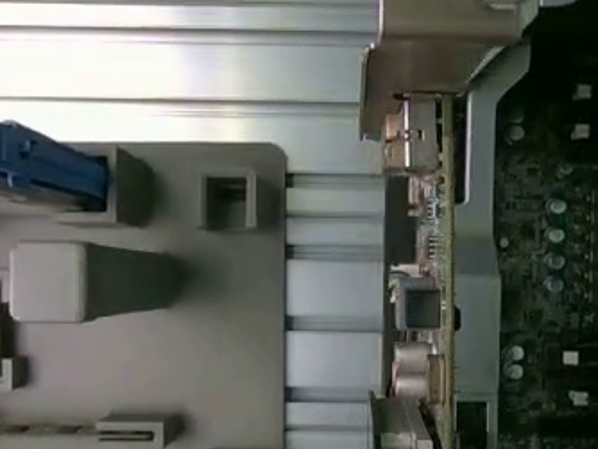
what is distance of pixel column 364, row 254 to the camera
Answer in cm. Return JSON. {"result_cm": 39.2}
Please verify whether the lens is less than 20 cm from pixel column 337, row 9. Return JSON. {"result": false}
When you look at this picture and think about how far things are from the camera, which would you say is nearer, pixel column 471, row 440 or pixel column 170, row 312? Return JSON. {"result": "pixel column 471, row 440"}
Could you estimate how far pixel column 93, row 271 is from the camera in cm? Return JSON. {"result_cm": 26.6}
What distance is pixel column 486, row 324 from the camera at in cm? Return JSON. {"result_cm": 21.7}
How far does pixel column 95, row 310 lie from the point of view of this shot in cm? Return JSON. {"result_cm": 26.6}
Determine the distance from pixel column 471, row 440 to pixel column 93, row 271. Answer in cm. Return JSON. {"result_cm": 14.8}
